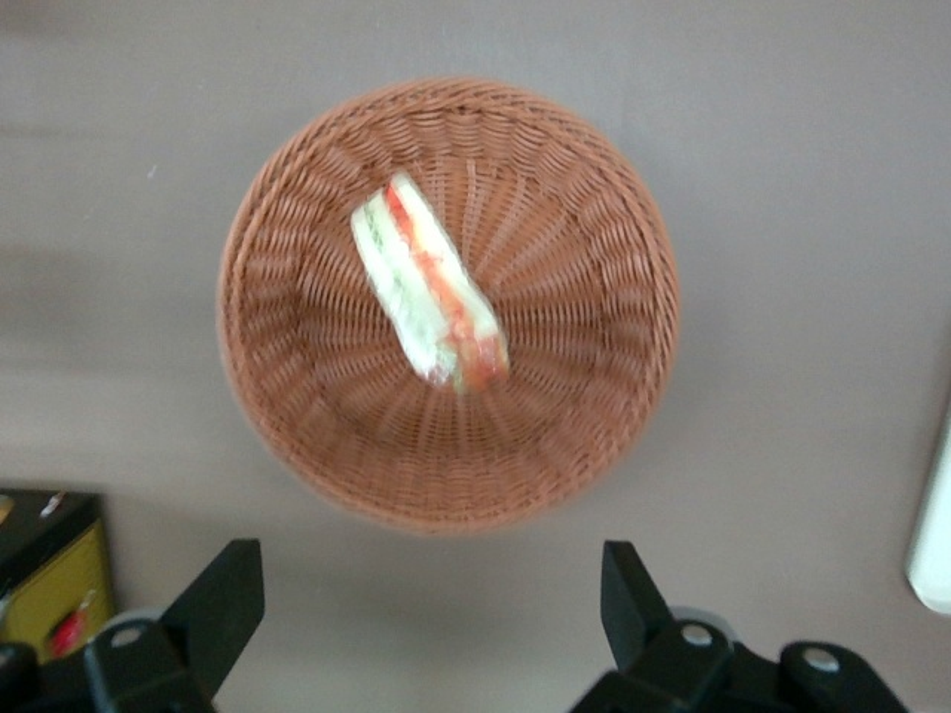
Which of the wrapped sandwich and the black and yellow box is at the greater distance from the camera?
Between the wrapped sandwich and the black and yellow box, the greater distance from the camera belongs to the black and yellow box.

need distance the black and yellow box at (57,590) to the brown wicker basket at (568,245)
As the crow flies, the black and yellow box at (57,590) to the brown wicker basket at (568,245) is 17.4 in.

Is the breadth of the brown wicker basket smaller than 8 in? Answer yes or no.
No

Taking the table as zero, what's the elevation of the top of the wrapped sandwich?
Measured up from the table, the highest point of the wrapped sandwich is at 5.1 in.

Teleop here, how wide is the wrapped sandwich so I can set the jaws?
A gripper closing on the wrapped sandwich needs an opening of about 2.1 in.

